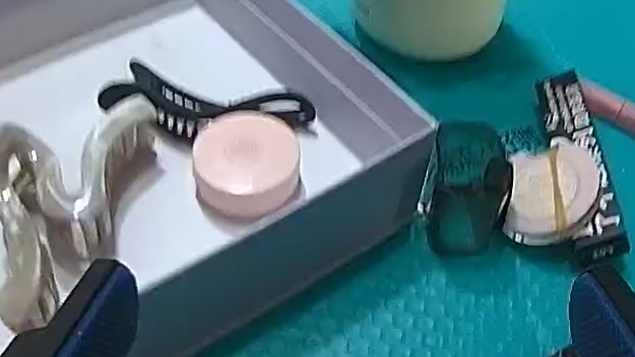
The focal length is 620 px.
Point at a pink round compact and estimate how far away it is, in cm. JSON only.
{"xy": [246, 167], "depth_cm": 27.3}
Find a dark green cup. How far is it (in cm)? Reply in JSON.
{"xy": [465, 186], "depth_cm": 25.7}
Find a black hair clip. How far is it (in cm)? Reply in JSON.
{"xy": [199, 106], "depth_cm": 30.4}
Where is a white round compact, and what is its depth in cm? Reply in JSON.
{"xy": [548, 196], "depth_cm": 27.4}
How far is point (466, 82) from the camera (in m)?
0.368
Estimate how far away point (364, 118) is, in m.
0.295
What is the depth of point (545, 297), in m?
0.260
